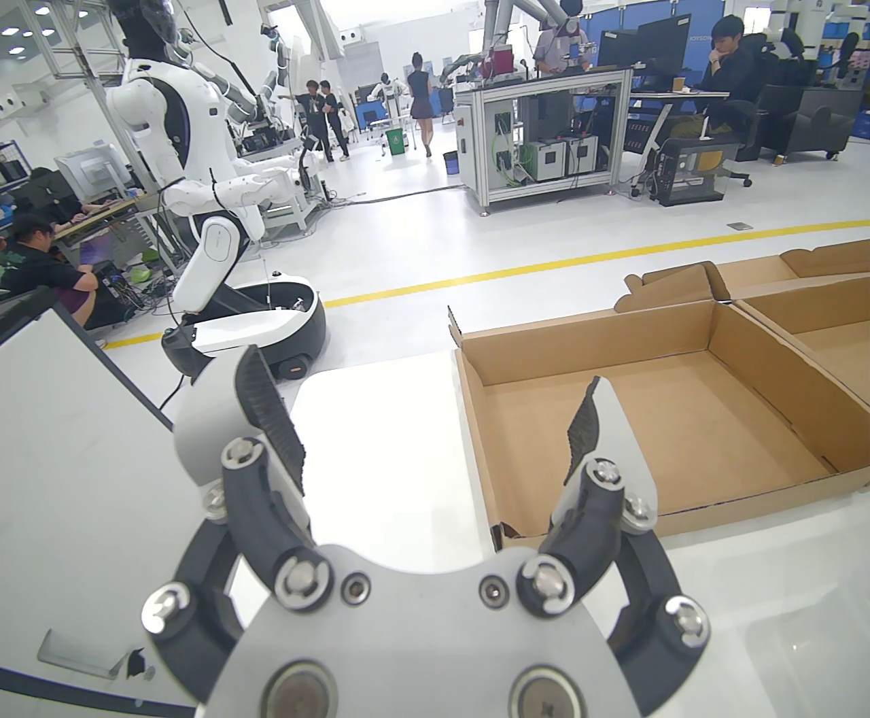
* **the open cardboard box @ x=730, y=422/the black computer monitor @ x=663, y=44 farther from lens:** the black computer monitor
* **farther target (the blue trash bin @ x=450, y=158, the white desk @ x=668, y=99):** the blue trash bin
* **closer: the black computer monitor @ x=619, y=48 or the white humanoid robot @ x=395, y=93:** the black computer monitor
